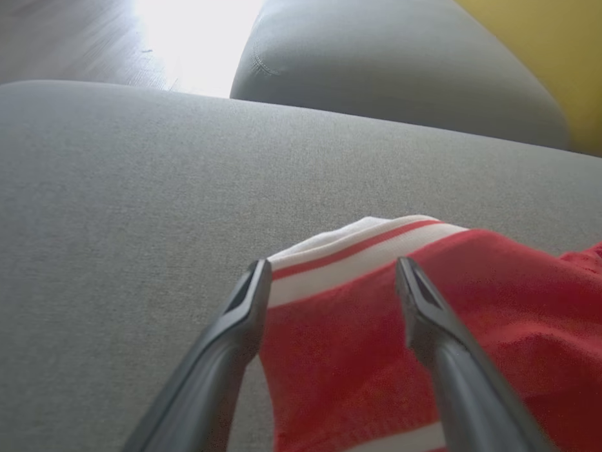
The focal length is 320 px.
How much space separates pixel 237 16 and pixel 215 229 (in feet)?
5.200

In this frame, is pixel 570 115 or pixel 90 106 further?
pixel 570 115

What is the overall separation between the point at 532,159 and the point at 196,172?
30.9 cm

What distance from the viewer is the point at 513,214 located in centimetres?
22.2

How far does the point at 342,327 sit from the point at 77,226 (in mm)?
159

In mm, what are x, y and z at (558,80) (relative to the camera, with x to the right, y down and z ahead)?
(483, -275, 533)

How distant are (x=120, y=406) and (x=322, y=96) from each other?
16.22 inches

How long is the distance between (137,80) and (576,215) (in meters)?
1.114

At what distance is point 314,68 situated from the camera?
0.434m

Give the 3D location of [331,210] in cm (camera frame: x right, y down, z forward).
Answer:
(2.0, -1.0, 20.6)

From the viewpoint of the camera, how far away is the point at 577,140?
19.47 inches

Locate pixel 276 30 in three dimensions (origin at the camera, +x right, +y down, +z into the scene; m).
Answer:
(-0.039, -0.306, 0.485)

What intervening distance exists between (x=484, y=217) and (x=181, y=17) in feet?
5.119

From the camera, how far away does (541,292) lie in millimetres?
112

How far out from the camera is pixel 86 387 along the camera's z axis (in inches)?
5.23

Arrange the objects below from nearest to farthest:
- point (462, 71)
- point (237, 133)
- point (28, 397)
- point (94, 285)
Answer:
point (28, 397) < point (94, 285) < point (237, 133) < point (462, 71)

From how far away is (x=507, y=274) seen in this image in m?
0.114

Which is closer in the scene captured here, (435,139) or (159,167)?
(159,167)

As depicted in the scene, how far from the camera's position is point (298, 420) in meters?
0.108

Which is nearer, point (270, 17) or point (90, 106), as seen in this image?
point (90, 106)

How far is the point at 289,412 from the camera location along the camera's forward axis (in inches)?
4.32

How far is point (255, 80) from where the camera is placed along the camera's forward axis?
444mm

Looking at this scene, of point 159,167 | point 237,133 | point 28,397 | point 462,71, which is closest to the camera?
point 28,397
